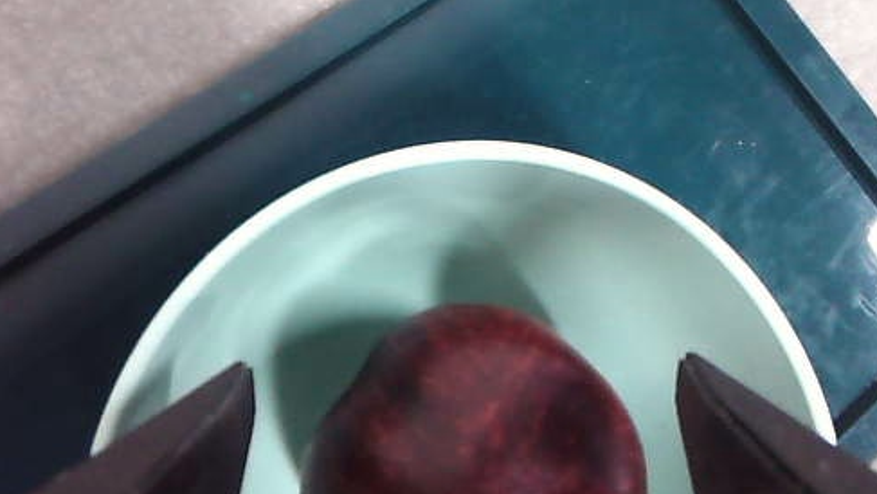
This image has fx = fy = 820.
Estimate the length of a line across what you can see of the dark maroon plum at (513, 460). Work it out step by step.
True span ≈ 5.6 cm
Edges: (308, 460), (645, 460)
Span in the image = 645 - 308 = 337 px
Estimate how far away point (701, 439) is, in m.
0.110
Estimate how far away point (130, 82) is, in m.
0.190
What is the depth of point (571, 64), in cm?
20.9
